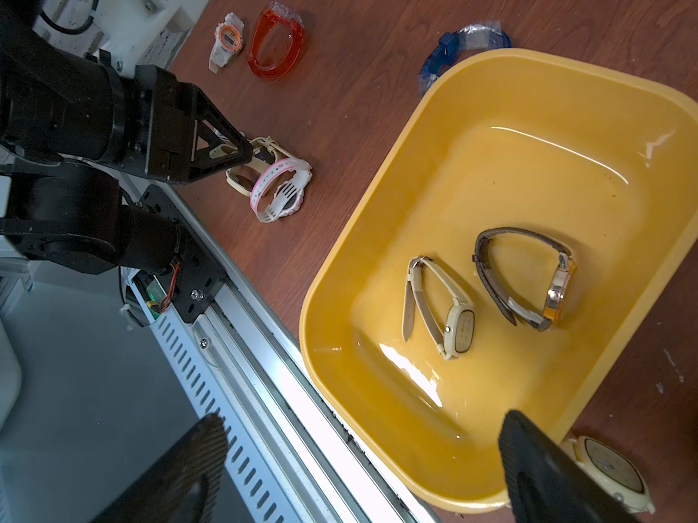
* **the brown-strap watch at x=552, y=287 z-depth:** 18.0 cm
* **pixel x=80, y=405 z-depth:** 41.9 cm
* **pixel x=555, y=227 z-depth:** 21.4 cm
